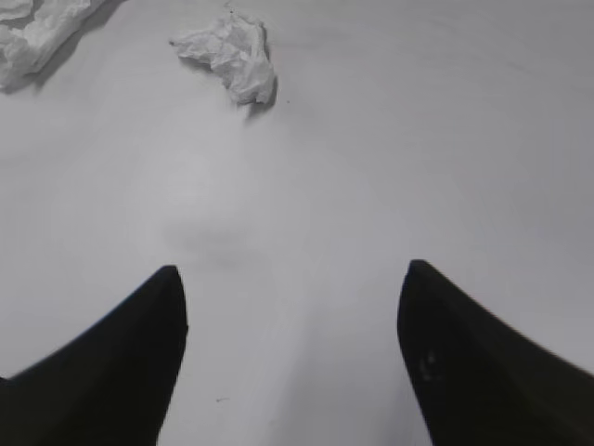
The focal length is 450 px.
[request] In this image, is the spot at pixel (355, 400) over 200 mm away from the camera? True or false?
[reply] true
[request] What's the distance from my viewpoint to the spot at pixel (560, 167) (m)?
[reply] 0.301 m
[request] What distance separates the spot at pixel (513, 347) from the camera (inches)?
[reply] 3.1 in
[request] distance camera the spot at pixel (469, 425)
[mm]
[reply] 81 mm
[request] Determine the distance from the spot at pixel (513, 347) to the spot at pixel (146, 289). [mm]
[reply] 75 mm
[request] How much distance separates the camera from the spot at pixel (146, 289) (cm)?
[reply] 10.2 cm
